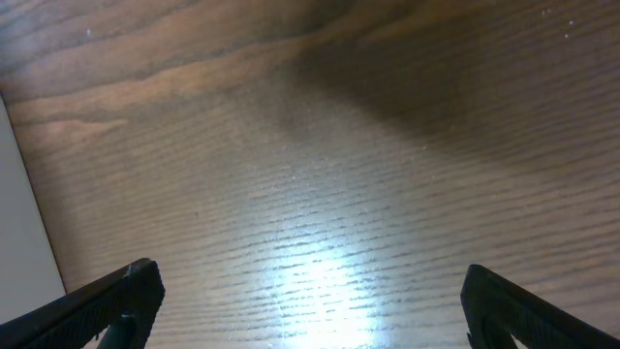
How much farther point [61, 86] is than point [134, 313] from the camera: 105mm.
